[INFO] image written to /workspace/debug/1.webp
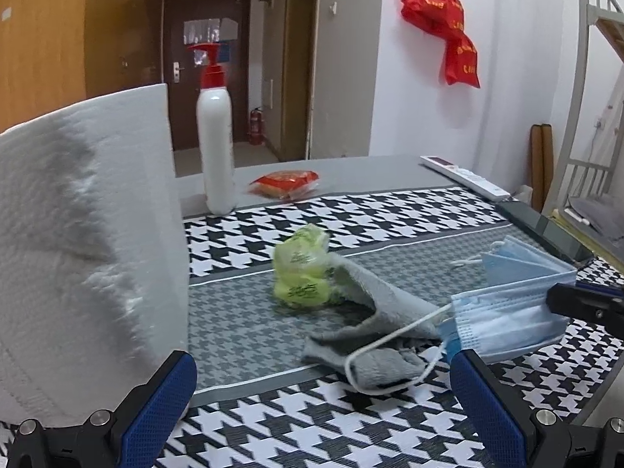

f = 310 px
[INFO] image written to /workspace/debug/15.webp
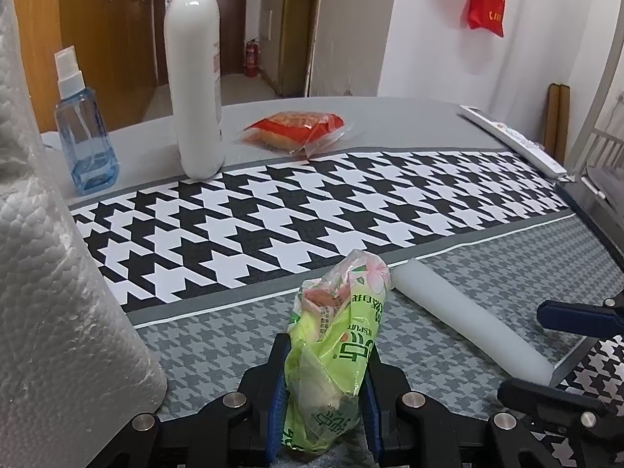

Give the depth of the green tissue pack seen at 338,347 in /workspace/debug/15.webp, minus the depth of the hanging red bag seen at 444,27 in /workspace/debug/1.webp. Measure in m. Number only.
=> -0.913
